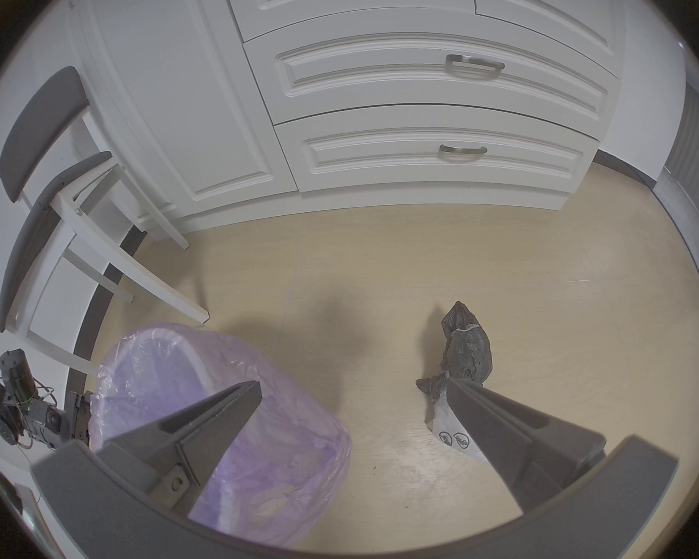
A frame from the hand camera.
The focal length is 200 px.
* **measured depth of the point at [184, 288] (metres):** 0.51
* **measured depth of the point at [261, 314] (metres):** 0.42
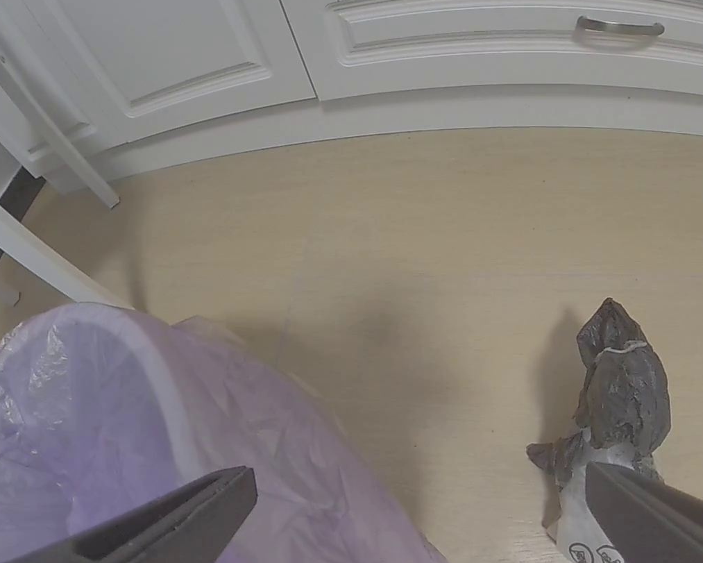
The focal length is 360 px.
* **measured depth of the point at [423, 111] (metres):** 0.49
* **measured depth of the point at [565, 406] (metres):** 0.28
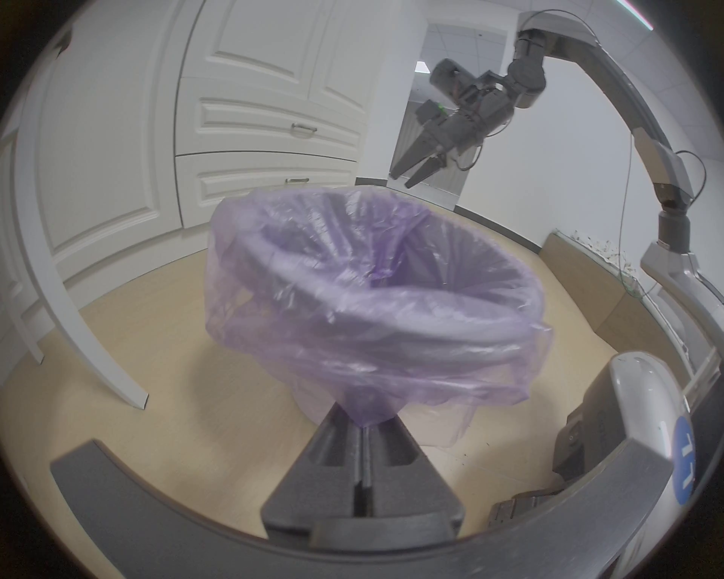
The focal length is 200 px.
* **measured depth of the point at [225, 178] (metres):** 0.41
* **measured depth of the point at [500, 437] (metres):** 0.23
